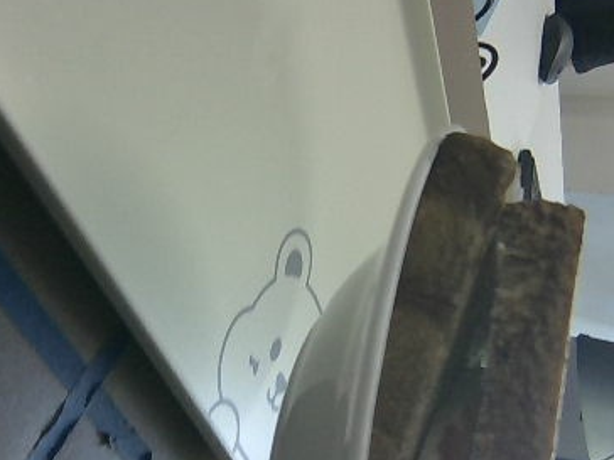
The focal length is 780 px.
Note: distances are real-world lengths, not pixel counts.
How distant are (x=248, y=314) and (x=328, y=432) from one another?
183mm

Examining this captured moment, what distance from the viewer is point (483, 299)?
0.135 meters

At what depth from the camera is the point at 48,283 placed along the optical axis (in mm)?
215

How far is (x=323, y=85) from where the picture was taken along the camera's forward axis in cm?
35.4

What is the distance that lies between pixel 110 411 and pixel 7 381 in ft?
0.153

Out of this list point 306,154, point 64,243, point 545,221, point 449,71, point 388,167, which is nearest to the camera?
point 545,221

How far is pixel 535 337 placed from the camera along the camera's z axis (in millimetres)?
129

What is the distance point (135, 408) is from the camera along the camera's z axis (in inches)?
10.08

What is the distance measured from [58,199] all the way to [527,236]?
12.3cm

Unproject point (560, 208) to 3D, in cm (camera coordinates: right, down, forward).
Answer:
(4.5, -0.4, 14.3)

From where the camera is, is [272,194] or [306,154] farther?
[306,154]

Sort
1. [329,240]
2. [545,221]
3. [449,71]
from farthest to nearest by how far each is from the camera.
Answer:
[449,71], [329,240], [545,221]

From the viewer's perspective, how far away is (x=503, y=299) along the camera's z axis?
0.440 ft

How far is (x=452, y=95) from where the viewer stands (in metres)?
0.532

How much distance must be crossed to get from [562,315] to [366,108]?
0.916ft

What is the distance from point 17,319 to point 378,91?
0.253 m

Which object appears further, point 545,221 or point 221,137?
point 221,137

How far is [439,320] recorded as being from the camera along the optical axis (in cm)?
13.3

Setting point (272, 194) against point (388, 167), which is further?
point (388, 167)

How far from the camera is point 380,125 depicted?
418 millimetres

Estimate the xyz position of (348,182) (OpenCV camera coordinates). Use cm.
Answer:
(2.0, -2.3, 38.9)

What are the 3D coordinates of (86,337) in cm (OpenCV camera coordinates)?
(-6.6, 3.2, 23.2)

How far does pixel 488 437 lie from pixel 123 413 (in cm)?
15.9
